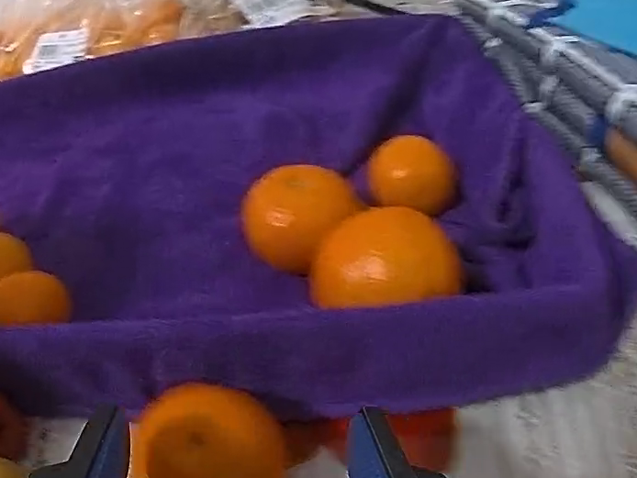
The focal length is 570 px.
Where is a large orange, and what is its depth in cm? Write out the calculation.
Pixel: (296, 204)
Edges: (256, 255), (330, 169)
Size in the image = √((330 - 256)² + (255 - 169)²) = 113 px
Actual size ≈ 3.9 cm
Depth = focal length × actual size / size in the image = 570 × 3.9 / 113 = 19.7 cm
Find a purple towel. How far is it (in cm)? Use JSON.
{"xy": [117, 166], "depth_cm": 27.3}
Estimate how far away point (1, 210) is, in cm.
26.9
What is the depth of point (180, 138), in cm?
27.7
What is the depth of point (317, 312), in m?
0.142
